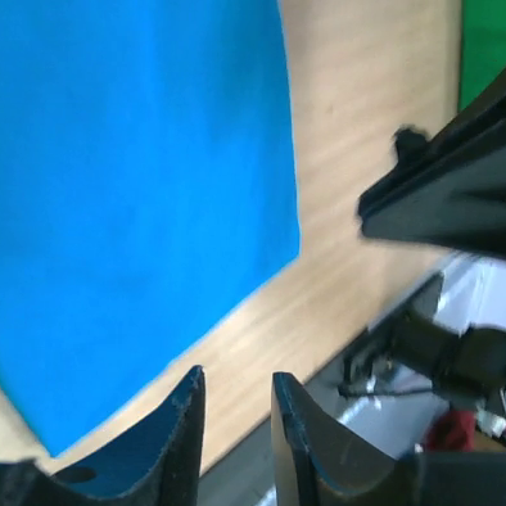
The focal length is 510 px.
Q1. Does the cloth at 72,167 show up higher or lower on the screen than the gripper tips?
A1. higher

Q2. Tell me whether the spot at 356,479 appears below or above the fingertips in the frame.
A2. below

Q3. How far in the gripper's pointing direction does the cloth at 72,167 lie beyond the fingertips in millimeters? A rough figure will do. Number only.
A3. 91

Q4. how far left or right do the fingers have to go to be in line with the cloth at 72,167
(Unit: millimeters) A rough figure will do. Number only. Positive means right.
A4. -67

